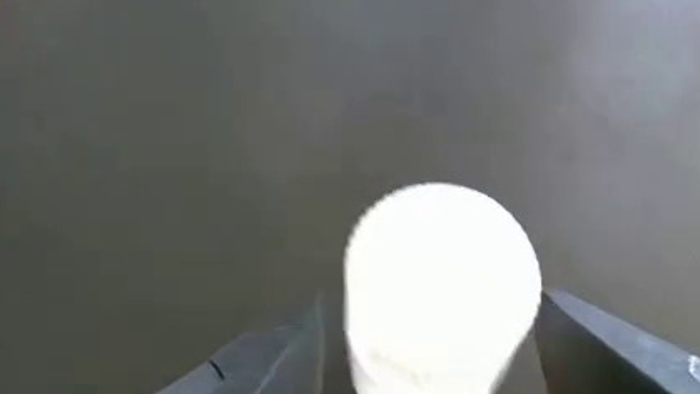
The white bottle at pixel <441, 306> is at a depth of 8.5 cm.
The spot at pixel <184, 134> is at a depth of 18.5 cm.
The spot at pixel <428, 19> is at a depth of 21.3 cm.
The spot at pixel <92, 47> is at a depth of 21.1 cm.
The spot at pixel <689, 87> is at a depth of 18.8 cm.
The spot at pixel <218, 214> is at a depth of 16.6 cm.
